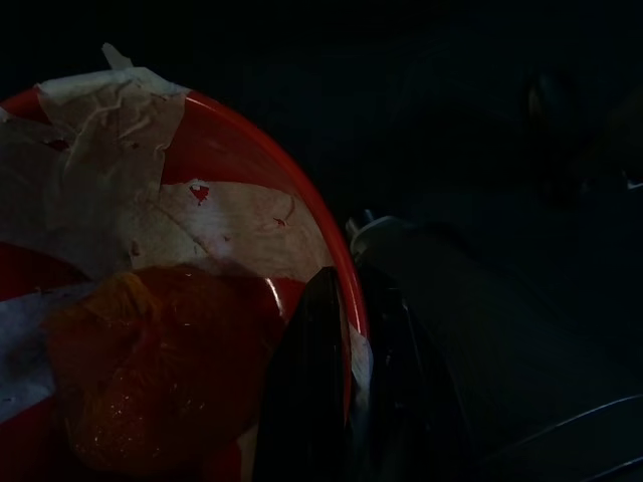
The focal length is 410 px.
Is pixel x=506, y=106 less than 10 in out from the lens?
Nope.
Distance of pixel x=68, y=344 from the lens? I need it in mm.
Estimated at 120 mm.
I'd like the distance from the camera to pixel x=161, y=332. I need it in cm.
About 12.8 cm.
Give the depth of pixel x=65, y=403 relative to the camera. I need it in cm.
Its depth is about 12.7 cm.
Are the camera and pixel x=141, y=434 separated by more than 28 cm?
Nope.
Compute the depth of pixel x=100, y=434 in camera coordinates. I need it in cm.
About 12.0 cm from the camera.
